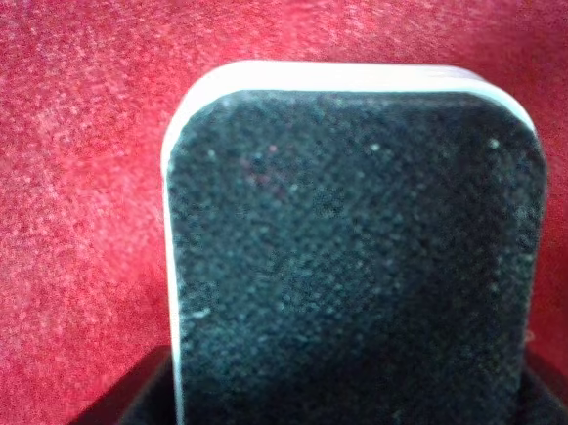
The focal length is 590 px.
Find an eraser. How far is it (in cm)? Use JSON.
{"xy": [351, 263], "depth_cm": 8.4}
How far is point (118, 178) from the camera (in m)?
0.160
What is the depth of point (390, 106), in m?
0.079
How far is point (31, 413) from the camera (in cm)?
17.8
